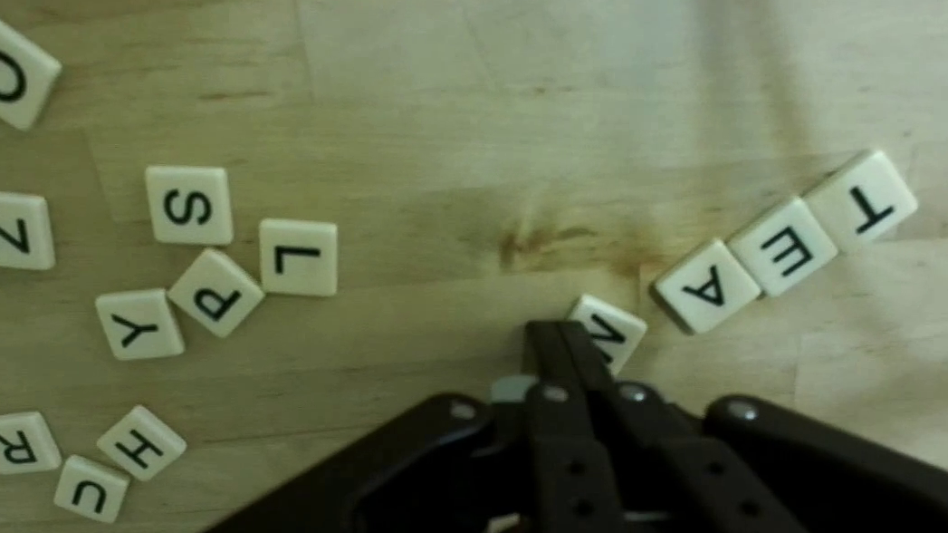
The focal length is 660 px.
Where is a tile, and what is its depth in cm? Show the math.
Pixel: (10, 227)
Opposite edges: (9, 193), (9, 266)
Span in pixels = 266 − 193 = 73 px
True span ≈ 1.9 cm
Depth = focal length × true span ÷ span in pixels = 660 × 1.9 ÷ 73 = 17.2 cm
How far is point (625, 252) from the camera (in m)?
0.16
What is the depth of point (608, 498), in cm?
9.0
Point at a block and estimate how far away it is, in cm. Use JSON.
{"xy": [5, 71], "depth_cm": 14.8}
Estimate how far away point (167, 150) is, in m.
0.16
